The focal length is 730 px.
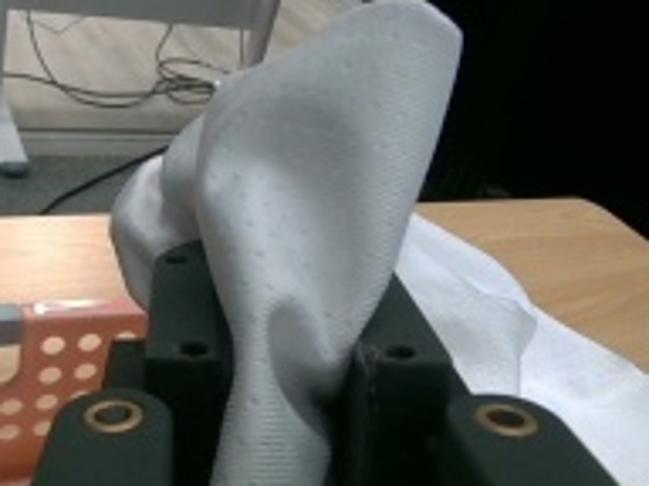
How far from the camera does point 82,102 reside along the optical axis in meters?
1.984

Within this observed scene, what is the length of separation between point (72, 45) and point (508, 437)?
8.017ft

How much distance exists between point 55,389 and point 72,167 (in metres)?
1.514

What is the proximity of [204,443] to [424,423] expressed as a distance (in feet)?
0.079

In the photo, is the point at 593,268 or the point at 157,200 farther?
the point at 593,268

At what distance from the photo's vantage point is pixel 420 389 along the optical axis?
0.260ft

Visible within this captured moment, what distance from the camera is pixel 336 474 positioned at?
0.285 feet

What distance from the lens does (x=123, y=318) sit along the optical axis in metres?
0.286

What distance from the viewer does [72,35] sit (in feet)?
7.682

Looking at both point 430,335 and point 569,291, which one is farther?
point 569,291

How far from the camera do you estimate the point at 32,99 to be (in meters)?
1.901

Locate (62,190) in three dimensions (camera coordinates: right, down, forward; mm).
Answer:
(-597, -121, 1603)

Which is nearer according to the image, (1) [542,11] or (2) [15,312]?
(2) [15,312]

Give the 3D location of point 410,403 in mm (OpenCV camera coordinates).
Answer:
(9, 17, 79)

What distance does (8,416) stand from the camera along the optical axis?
0.282 meters

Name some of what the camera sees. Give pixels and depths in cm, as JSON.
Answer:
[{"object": "cloth", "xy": [312, 190], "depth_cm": 9.0}]

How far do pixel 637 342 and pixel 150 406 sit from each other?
0.549 m

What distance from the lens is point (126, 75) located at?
221.1 cm
